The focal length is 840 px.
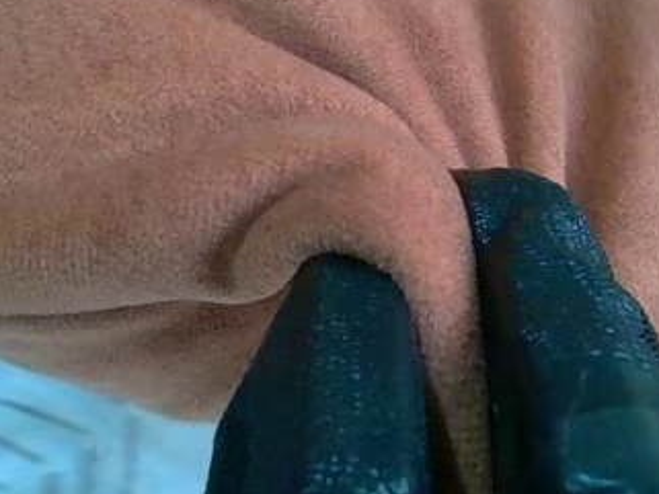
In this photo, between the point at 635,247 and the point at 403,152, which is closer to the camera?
the point at 403,152

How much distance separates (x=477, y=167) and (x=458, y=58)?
1.7cm

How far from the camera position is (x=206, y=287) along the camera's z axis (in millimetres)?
84

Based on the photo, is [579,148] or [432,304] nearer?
[432,304]

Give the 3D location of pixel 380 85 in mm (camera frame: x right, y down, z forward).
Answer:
(6, -20, 98)

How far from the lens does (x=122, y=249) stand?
0.084 meters

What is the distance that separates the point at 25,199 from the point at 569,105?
0.236ft

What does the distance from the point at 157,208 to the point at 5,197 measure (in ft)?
0.059

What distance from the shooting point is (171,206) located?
0.271ft

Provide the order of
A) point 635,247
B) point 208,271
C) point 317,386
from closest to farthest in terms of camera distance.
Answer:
1. point 317,386
2. point 208,271
3. point 635,247

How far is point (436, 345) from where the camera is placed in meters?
0.071

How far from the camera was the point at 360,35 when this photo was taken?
0.101 m

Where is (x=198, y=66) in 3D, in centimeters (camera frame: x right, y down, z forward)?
(-1.5, -2.0, 9.1)

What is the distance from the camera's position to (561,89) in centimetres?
11.2

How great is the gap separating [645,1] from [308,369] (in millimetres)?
96

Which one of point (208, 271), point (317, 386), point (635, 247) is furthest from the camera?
point (635, 247)

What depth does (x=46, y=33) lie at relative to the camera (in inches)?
3.64

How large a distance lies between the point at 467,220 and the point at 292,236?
0.017 m

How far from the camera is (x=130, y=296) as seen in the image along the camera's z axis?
88 mm

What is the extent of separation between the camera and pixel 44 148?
89mm

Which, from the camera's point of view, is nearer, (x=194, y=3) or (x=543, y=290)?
(x=543, y=290)

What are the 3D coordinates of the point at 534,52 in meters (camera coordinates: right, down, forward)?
(0.028, -0.027, 0.111)
